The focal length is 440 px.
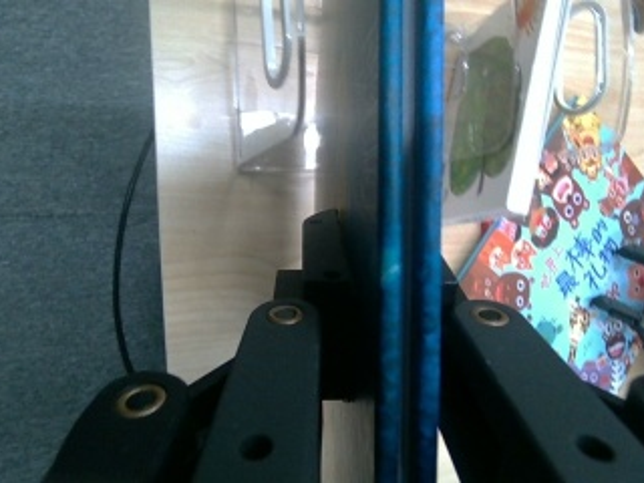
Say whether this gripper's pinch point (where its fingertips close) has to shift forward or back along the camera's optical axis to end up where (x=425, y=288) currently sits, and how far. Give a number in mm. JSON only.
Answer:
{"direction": "back", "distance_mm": 48}

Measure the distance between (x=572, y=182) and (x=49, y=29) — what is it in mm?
959

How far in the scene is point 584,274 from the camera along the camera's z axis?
0.467m

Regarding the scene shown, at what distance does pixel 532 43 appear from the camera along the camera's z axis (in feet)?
0.957

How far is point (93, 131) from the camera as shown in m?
0.880

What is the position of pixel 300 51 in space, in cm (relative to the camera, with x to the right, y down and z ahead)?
(-1.8, -15.8, 36.2)

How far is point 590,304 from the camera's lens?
0.472 metres

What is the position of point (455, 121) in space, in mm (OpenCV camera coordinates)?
(109, -98, 356)

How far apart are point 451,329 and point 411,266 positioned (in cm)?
1.8

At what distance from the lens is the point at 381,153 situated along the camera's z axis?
0.065 metres

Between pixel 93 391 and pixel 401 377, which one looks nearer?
pixel 401 377

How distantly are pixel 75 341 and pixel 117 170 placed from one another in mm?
360

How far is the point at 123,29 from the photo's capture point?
2.941 feet

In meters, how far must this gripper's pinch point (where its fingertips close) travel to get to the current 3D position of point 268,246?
0.250

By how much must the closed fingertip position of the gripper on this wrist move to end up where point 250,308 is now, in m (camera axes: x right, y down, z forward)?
(-0.066, 0.052, 0.240)

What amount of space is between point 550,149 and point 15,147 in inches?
35.99

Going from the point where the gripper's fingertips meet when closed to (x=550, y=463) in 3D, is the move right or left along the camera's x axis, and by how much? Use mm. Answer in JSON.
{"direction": "right", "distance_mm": 16}

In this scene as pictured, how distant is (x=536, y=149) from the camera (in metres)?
0.283

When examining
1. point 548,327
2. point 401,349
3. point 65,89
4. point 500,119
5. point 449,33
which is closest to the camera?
point 401,349

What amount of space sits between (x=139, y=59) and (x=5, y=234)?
442mm

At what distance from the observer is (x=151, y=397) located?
0.061 m

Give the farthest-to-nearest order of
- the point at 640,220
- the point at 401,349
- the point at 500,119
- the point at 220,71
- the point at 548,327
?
the point at 640,220 → the point at 548,327 → the point at 220,71 → the point at 500,119 → the point at 401,349

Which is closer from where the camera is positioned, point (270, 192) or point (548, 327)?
point (270, 192)

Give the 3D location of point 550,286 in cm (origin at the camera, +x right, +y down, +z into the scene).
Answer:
(23.3, 4.6, 44.8)

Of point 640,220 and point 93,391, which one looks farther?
point 93,391

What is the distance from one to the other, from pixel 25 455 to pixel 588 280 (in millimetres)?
1022

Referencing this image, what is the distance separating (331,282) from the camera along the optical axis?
0.084 meters
